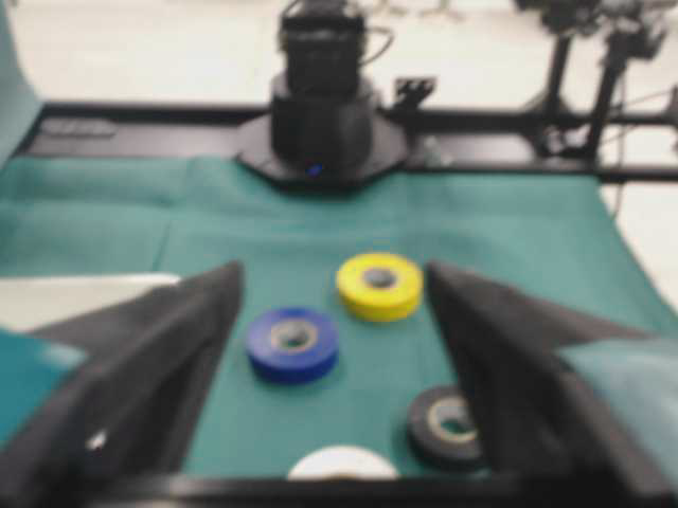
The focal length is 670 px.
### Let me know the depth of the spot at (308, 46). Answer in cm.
Approximately 74.0 cm

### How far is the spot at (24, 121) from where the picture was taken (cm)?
Approximately 85.5 cm

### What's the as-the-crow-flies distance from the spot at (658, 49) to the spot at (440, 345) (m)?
Approximately 0.508 m

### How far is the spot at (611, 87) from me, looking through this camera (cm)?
Approximately 85.9 cm

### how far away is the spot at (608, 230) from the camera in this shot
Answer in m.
Approximately 0.728 m

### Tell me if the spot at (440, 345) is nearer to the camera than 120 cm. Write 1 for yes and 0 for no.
1

